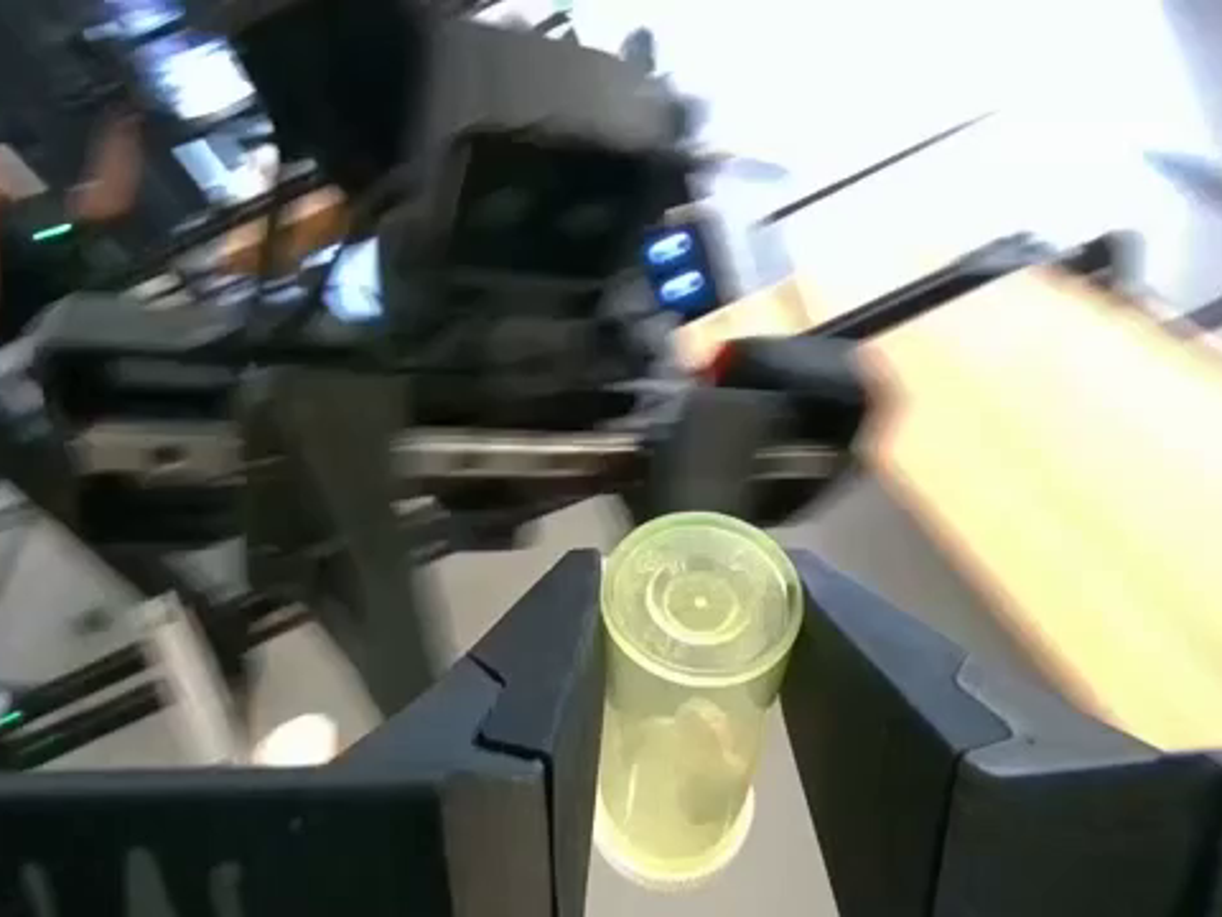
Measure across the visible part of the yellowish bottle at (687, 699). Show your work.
Physical size ≈ 1.8 cm
Edges: (607, 698), (772, 702)
Apparent size = √((772 − 607)² + (702 − 698)²) = 165 px
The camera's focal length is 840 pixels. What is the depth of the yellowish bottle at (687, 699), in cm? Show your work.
Depth = focal length × physical size ÷ apparent size = 840 × 1.8 ÷ 165 = 9.2 cm
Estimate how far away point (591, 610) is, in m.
0.088
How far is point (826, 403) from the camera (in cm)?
19.8
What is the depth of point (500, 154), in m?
0.157
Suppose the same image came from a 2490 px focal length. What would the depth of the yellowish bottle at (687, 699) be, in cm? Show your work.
Depth = focal length × physical size ÷ apparent size = 2490 × 1.8 ÷ 165 = 27.2 cm
